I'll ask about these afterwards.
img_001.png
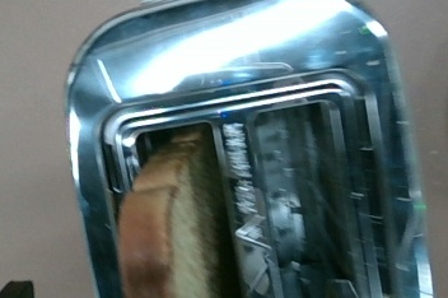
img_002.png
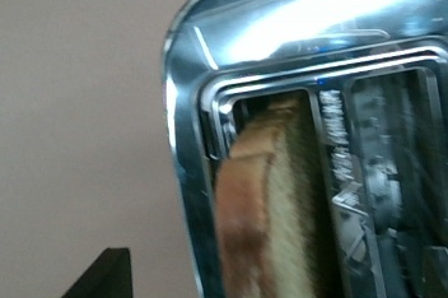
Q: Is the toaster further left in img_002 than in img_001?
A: no
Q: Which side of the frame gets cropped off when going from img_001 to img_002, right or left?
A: right
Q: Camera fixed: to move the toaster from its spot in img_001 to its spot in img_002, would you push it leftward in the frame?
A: no
